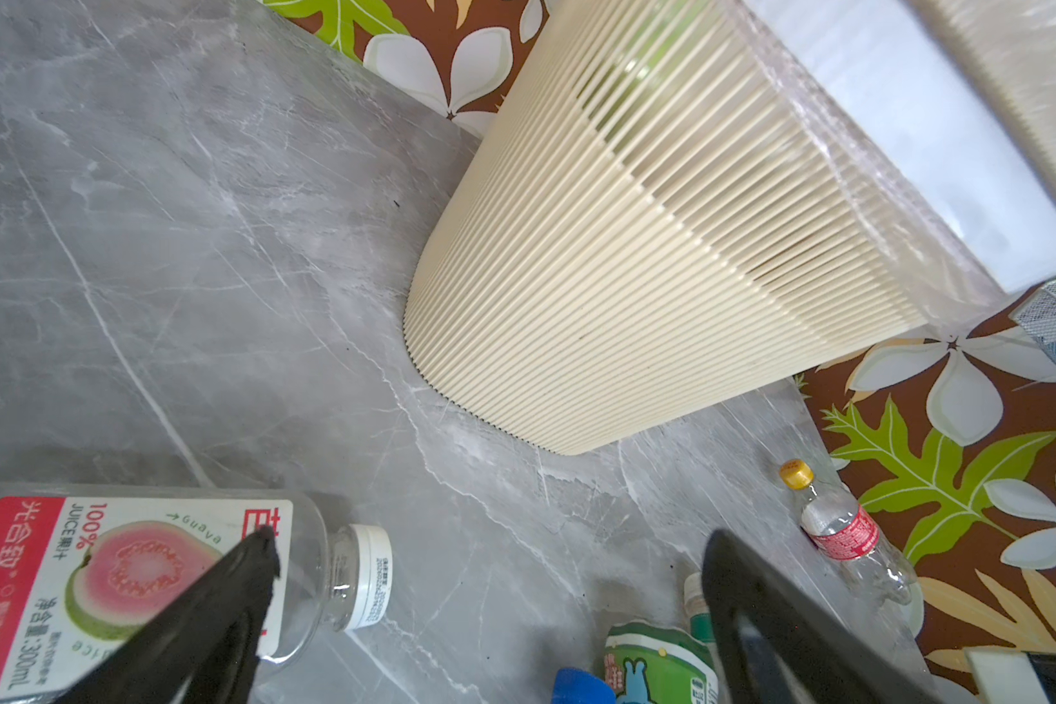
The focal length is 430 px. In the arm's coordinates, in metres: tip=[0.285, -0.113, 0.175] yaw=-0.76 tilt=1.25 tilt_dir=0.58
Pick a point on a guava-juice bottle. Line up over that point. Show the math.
Guava-juice bottle: pixel (125, 573)
Spot straight below the gripper: (313, 626)
Gap right in the image ≈ -0.068 m
Gap up in the image ≈ 0.009 m
Image right, in the arm's axes = (cos(yaw), sin(yaw)) = (cos(-0.76), sin(-0.76)) = (0.725, -0.689)
Image up, in the arm's axes = (-sin(yaw), cos(yaw)) = (0.689, 0.725)
Move = gap right × image right + gap up × image up = -0.068 × (0.725, -0.689) + 0.009 × (0.689, 0.725) = (-0.043, 0.053) m
Target = tip + move = (0.285, -0.113) + (-0.043, 0.053) = (0.242, -0.060) m
Distance to move = √((-0.043)² + 0.053²) = 0.068 m
Lined up before the move (within 0.02 m)? 0.068 ≥ 0.02, so no
